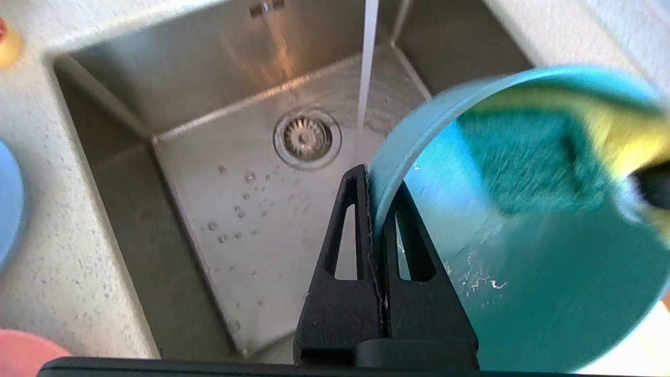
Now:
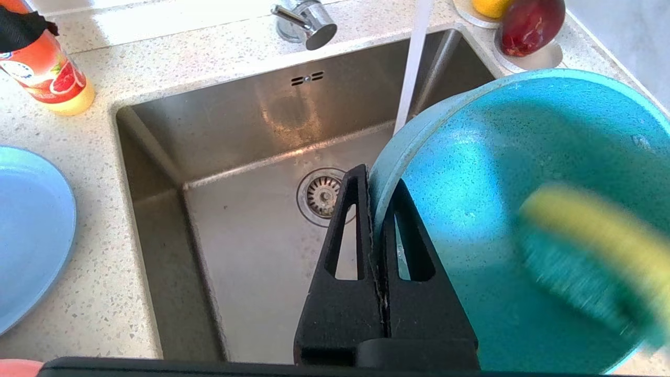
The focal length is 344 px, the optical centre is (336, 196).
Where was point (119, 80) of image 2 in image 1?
[47, 23]
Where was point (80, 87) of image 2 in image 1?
[2, 34]
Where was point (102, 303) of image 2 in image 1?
[70, 267]
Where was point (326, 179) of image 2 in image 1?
[304, 119]
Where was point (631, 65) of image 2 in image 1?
out of view
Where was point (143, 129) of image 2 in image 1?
[90, 79]
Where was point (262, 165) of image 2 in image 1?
[234, 110]
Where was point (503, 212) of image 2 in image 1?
[471, 129]
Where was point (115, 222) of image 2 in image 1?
[71, 183]
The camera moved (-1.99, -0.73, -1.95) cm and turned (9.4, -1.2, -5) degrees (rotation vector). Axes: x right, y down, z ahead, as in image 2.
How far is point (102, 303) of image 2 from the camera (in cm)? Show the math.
Match in image 1: (70, 267)
Lens distortion: small
With the camera's turn undone = (70, 267) rotated by (-9.4, 1.2, 5) degrees = (63, 302)
Parallax in x = 63 - 102 = -39 px
Pixels from centre = 63 - 336 = -273 px
Depth = (focal length × move right - pixels from centre × move ahead) / parallax = (344 × (-1.99) - (-273) × (-1.95)) / (-39) = (-684.56 - 532.35) / (-39) = -1216.91 / (-39) = 31.2 cm
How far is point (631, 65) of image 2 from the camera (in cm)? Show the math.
Match in image 1: out of view, so can't triangulate
Depth by eye ≈ 44.5 cm
